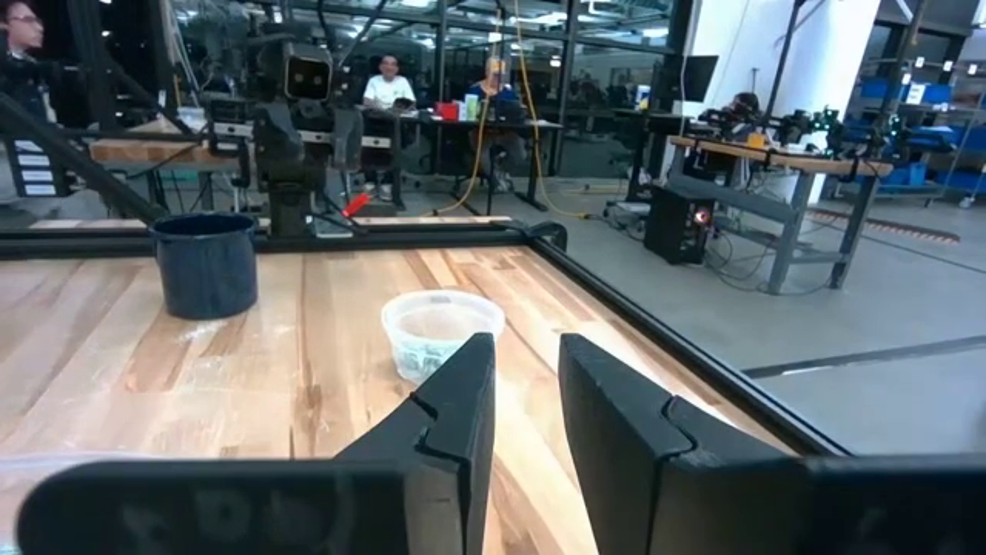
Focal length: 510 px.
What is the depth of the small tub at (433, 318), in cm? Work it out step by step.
Actual size ≈ 9.4 cm
Edges: (392, 349), (481, 297)
Size in the image = √((481 - 392)² + (349 - 297)²) = 103 px
Distance = focal length · actual size / size in the image = 510 · 9.4 / 103 = 46.5 cm
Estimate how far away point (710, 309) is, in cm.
265.0
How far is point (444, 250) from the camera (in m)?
0.757
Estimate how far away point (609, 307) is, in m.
0.611
